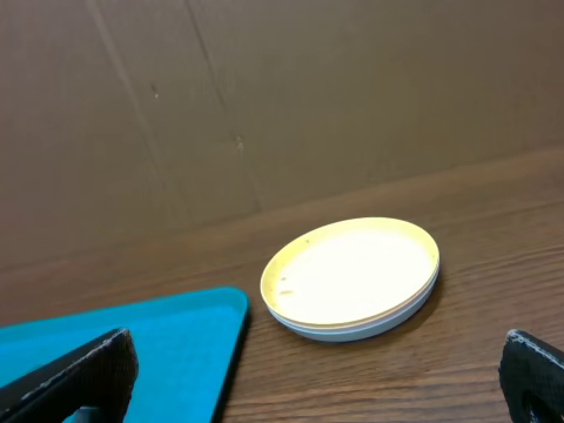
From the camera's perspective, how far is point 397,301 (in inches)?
13.57

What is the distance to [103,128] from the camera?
2.093 ft

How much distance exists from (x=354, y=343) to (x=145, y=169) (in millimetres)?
478

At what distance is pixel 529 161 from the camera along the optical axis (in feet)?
1.675

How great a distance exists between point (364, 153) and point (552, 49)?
11.41 inches

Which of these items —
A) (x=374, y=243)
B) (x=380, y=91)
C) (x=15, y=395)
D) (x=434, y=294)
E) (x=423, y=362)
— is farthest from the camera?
(x=380, y=91)

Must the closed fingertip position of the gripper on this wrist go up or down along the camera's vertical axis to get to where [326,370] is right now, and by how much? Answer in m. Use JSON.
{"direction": "down", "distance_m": 0.098}

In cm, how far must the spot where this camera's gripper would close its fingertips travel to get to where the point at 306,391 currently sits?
23.8

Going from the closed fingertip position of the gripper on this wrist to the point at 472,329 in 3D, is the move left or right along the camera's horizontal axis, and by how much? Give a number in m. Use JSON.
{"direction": "right", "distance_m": 0.148}

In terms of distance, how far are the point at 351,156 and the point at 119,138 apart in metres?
0.377

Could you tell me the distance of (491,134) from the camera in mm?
543

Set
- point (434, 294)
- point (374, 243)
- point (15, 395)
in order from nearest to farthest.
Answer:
point (15, 395), point (434, 294), point (374, 243)

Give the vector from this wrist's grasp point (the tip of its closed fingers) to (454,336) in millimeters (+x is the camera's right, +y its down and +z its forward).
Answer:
(133, 68, 206)

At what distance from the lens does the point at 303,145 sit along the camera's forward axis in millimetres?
598

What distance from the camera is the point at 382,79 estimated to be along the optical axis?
0.535m

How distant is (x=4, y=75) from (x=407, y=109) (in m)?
0.620

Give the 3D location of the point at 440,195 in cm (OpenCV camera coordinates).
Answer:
(21.9, -2.2, 51.0)

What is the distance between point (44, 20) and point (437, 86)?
57.5 centimetres

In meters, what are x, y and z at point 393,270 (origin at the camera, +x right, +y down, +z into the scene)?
(0.116, 0.062, 0.387)

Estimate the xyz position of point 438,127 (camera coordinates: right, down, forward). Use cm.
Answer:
(23.6, -12.6, 55.2)

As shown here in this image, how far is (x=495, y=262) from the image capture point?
1.178ft

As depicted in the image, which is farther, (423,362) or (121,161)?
(121,161)

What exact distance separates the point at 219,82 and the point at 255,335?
0.375m

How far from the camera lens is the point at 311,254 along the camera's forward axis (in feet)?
1.479

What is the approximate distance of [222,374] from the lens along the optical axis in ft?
1.101

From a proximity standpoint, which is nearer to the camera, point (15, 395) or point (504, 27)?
point (15, 395)

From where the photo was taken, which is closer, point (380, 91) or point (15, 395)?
point (15, 395)
